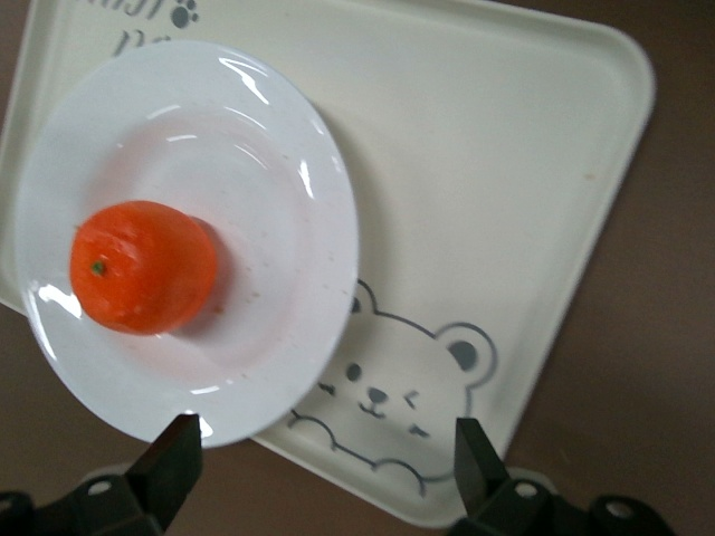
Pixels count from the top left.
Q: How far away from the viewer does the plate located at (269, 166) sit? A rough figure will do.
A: Somewhere near 25 cm.
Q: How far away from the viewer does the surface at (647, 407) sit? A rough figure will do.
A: Somewhere near 21 cm.
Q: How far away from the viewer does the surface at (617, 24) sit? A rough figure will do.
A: Somewhere near 21 cm.
